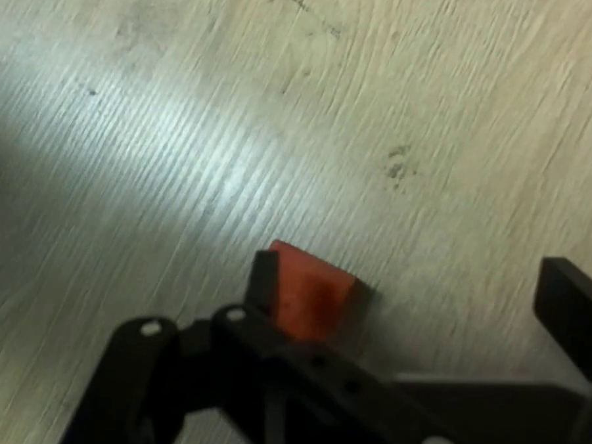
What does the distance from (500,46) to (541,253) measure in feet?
0.344

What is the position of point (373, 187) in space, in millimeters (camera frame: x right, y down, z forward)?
(38, -17, 238)

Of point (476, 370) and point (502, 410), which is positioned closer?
point (502, 410)

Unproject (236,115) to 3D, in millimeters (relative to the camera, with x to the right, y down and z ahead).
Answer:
(-30, -55, 250)

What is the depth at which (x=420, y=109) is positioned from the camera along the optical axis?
0.241 metres

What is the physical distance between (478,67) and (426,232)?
88 millimetres

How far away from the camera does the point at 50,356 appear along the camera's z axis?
0.805 ft

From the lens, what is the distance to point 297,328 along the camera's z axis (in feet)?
0.705

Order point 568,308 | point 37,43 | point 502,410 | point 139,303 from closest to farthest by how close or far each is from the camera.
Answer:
point 502,410, point 568,308, point 139,303, point 37,43

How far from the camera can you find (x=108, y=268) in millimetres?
247

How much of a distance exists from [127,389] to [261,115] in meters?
0.181

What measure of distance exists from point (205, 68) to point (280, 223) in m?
0.092

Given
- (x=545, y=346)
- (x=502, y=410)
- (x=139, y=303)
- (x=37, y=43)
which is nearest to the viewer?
(x=502, y=410)

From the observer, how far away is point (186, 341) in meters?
0.114

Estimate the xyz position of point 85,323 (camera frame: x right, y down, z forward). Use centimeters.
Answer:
(-10.6, 5.1, 24.5)

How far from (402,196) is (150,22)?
16.4cm

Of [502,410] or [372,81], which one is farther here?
[372,81]

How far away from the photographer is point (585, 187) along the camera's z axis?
0.228m

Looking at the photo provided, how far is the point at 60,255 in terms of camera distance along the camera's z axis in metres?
0.250

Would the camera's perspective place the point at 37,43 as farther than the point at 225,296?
Yes

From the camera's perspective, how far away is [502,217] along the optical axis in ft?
0.754

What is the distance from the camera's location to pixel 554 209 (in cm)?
22.8

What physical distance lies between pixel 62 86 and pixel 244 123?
0.102m
